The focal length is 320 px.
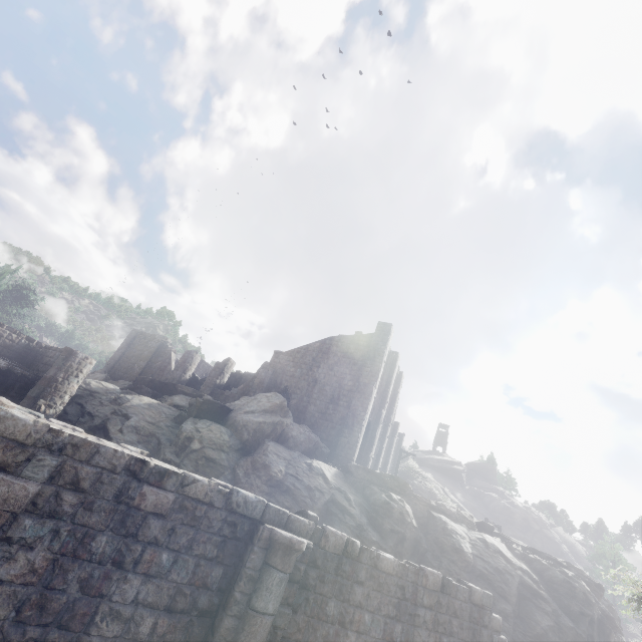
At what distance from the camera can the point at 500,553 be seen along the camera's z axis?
17938mm

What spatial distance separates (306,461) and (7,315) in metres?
38.4

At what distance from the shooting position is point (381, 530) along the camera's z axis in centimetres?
1684

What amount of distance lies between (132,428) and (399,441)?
31.9 meters

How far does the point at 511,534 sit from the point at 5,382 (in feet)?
241

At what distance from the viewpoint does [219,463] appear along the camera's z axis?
17.2 meters

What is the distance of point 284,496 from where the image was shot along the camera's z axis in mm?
16125

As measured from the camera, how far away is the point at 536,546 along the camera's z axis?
5528cm

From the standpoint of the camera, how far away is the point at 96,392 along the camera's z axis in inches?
909

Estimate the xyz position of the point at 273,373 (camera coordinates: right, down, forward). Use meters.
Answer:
(-4.41, 4.88, 29.72)

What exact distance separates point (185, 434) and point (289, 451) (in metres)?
5.94

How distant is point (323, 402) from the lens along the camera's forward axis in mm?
26688

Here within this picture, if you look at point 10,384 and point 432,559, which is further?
point 10,384

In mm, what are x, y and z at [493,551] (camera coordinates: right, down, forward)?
(9597, 12842, 17906)

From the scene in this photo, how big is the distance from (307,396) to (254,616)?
71.4 ft

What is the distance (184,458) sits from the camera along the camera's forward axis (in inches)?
659

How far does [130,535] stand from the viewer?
547 centimetres

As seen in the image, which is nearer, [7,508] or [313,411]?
[7,508]

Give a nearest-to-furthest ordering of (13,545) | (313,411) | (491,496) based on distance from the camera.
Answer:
1. (13,545)
2. (313,411)
3. (491,496)

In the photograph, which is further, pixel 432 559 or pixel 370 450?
pixel 370 450

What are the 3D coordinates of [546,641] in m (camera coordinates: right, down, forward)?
(10.95, 15.58, 15.60)

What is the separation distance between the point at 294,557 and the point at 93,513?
12.0 feet

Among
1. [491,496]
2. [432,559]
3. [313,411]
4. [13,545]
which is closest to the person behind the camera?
[13,545]
